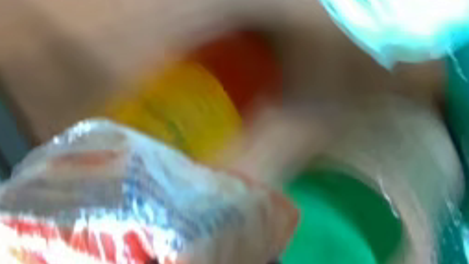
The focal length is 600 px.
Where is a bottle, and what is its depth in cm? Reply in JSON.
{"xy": [192, 104], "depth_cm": 28.4}
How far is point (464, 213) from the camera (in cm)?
29.2
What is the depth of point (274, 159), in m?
0.37
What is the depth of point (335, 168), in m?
0.26
